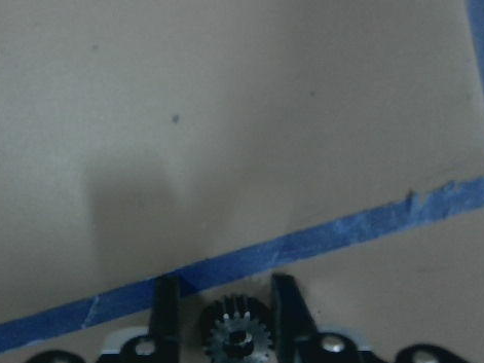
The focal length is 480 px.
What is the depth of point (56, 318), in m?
0.156
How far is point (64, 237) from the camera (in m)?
0.151
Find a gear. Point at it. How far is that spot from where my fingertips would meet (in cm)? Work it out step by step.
Where the fingertips would meet: at (224, 304), depth ~ 16.0 cm
Gear: at (236, 336), depth ~ 14.9 cm
Ahead = object depth - fingertip depth = 14.9 - 16.0 = -1.1 cm
Right of the fingertips ~ 0.3 cm
Down from the fingertips ~ 0.6 cm
Straight-line distance = sqrt(ahead**2 + right**2 + down**2) = sqrt((-1.1)**2 + 0.3**2 + 0.6**2) = 1.3 cm
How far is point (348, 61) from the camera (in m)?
0.140
